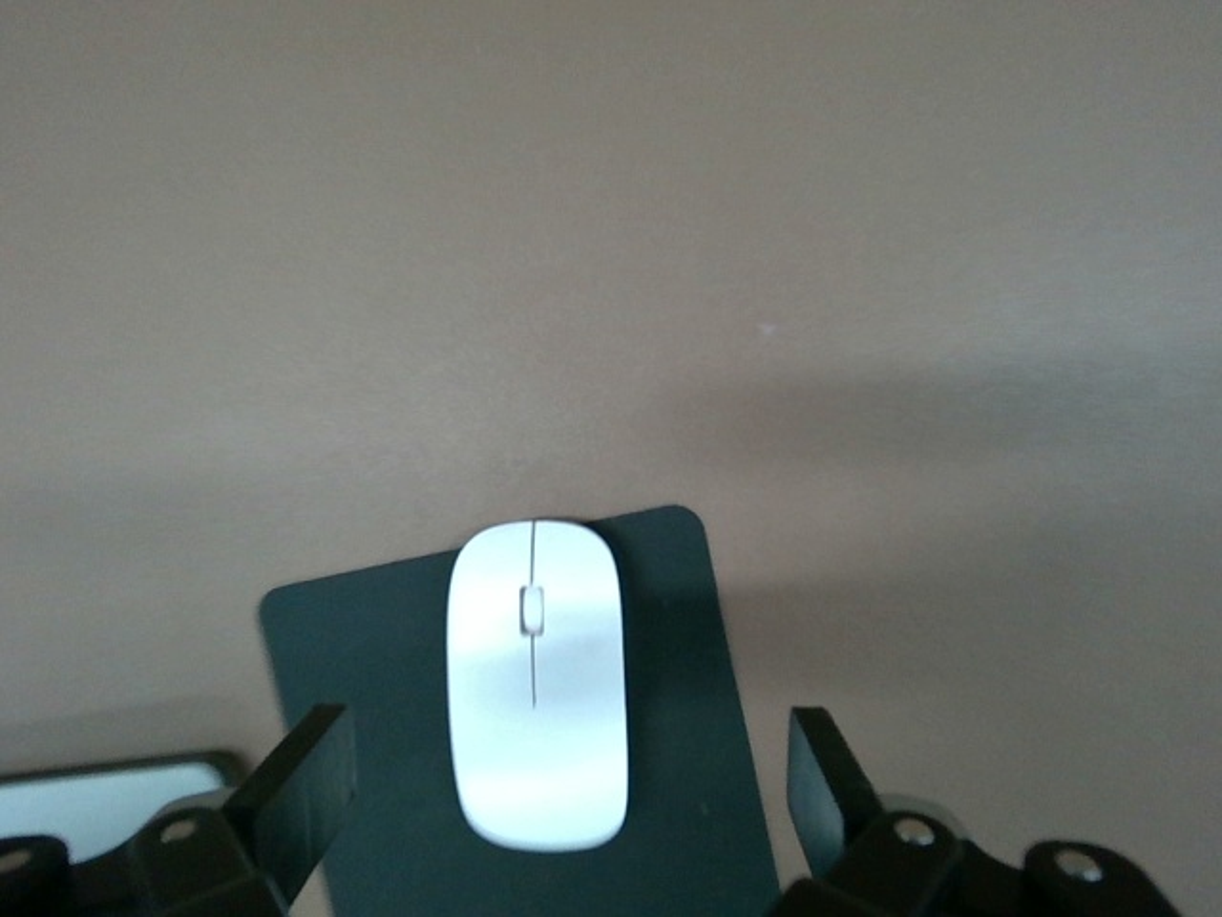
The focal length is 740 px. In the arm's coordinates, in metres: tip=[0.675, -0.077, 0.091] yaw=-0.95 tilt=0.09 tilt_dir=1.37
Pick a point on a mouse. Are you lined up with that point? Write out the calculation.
Mouse: at (537, 698)
Spot straight below the gripper: (599, 657)
Offset right in the image: about -0.020 m
Offset up in the image: about -0.013 m
Image right, in the arm's axes = (cos(yaw), sin(yaw)) = (cos(-0.95), sin(-0.95)) = (0.582, -0.813)
Image up, in the arm's axes = (-sin(yaw), cos(yaw)) = (0.813, 0.582)
Move = offset right * image right + offset up * image up = -0.020 * (0.582, -0.813) + (-0.013) * (0.813, 0.582) = (-0.022, 0.009) m
Target = tip + move = (0.675, -0.077) + (-0.022, 0.009) = (0.653, -0.068) m
Distance to move = sqrt((-0.022)^2 + 0.009^2) = 0.024 m
Lined up (within 0.02 m)? 0.024 >= 0.02, so no
